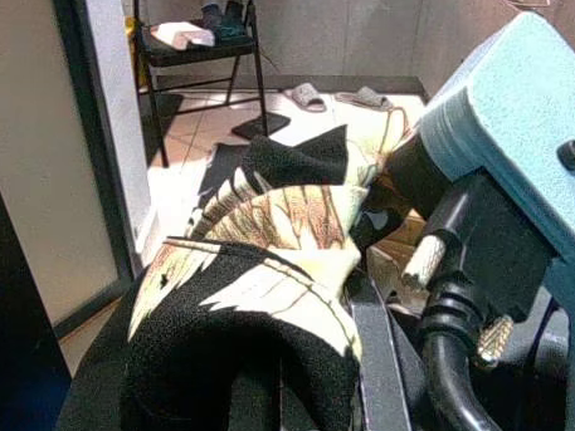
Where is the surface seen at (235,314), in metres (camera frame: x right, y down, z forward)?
(-0.008, 0.014, 0.075)

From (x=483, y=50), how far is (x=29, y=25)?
90.5cm

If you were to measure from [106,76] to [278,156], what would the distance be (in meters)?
0.954

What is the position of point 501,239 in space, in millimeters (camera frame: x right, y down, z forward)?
(32, 4, 80)

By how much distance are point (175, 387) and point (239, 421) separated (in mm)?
18

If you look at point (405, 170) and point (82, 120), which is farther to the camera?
point (82, 120)

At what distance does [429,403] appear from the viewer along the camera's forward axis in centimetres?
7.1

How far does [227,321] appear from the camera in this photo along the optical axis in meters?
0.075

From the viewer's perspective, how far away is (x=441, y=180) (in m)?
0.089

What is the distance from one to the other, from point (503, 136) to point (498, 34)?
26 millimetres

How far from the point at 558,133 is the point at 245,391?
66mm

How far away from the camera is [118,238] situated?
1054 millimetres

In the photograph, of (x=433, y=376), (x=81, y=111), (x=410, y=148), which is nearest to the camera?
(x=433, y=376)

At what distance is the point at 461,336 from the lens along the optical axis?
0.071m

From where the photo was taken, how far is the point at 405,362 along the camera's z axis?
0.253 ft

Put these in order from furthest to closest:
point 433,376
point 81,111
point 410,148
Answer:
1. point 81,111
2. point 410,148
3. point 433,376

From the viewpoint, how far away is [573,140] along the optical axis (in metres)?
0.088

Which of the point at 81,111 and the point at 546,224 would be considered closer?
the point at 546,224

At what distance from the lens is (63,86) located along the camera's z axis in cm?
89.1

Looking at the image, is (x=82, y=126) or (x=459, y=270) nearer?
(x=459, y=270)

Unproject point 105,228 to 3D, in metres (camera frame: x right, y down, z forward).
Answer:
(-0.370, 0.026, 1.028)

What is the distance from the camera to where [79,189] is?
3.148ft
